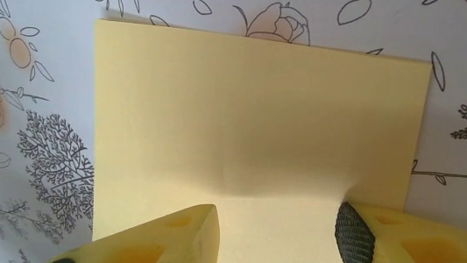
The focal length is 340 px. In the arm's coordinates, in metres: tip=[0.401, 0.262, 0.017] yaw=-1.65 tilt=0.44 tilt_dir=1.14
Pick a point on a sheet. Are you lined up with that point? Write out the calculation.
Sheet: pixel (260, 105)
Going straight down, the gripper lands at: (291, 207)
Error right in the picture ≈ -0.007 m
Error up in the picture ≈ 0.031 m
Picture right, in the arm's axes = (cos(yaw), sin(yaw)) = (cos(-1.65), sin(-1.65)) = (-0.079, -0.997)
Picture up, in the arm's axes = (-sin(yaw), cos(yaw)) = (0.997, -0.079)
Move = error right × picture right + error up × picture up = -0.007 × (-0.079, -0.997) + 0.031 × (0.997, -0.079) = (0.031, 0.005) m
Target = tip + move = (0.401, 0.262) + (0.031, 0.005) = (0.432, 0.267) m
Distance to move = √(0.031² + 0.005²) = 0.031 m
Lined up (within 0.02 m)? 0.031 ≥ 0.02, so no
